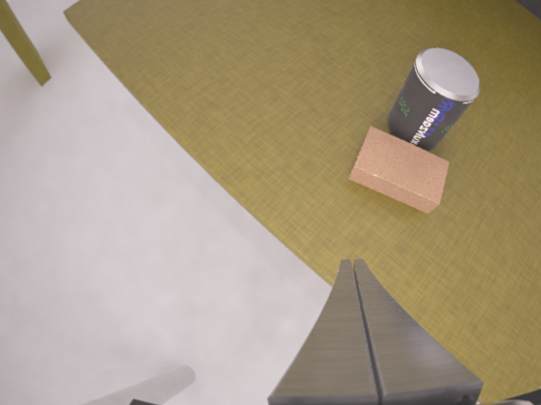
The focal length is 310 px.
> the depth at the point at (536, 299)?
27.0 cm
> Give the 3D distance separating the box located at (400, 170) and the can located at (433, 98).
8.3 cm
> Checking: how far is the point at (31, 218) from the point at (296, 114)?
166.1 cm
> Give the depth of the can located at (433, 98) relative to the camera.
25.7 cm
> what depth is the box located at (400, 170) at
30.2 cm
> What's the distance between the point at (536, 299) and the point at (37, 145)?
217.8 cm
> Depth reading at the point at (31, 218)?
135.4 cm
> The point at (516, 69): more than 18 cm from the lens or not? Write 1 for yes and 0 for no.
1
